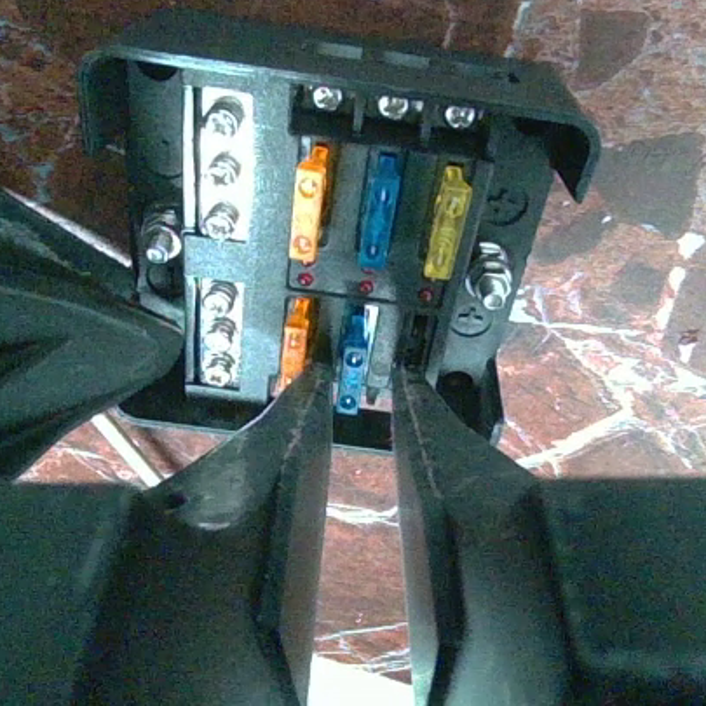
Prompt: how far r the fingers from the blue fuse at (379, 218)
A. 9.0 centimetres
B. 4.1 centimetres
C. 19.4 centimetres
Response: B

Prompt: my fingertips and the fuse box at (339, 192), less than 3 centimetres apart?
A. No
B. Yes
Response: A

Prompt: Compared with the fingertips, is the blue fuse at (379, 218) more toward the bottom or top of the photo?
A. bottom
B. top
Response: B

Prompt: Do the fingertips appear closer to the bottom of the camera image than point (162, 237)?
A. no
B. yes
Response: B

